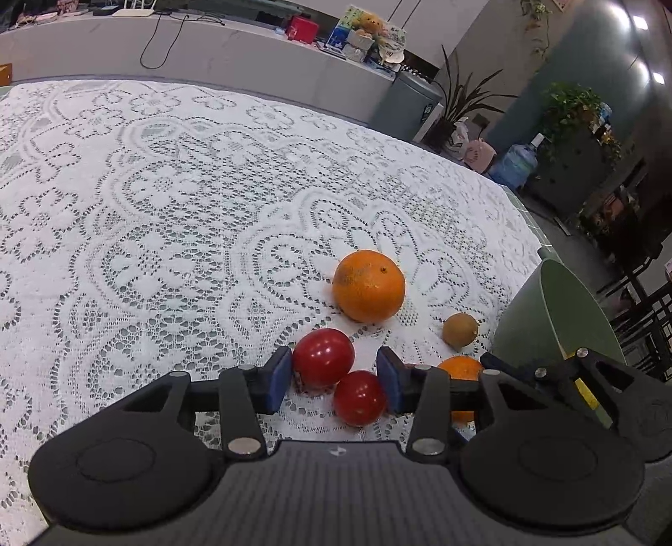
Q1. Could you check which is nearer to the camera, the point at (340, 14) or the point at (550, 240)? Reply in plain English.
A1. Between the point at (340, 14) and the point at (550, 240), the one closer to the camera is the point at (340, 14).

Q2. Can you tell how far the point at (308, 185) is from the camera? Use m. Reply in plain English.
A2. From the lens, the point at (308, 185) is about 0.28 metres away.

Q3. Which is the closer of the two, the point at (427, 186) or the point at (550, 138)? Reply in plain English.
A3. Between the point at (427, 186) and the point at (550, 138), the lens is nearest to the point at (427, 186).

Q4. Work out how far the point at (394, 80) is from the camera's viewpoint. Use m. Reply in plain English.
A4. The camera is separated from the point at (394, 80) by 1.39 metres.

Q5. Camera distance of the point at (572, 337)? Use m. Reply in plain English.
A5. The z-distance from the camera to the point at (572, 337) is 0.28 metres.

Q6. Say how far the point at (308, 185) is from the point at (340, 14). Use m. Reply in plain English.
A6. The segment joining the point at (308, 185) and the point at (340, 14) has a length of 1.67 metres.

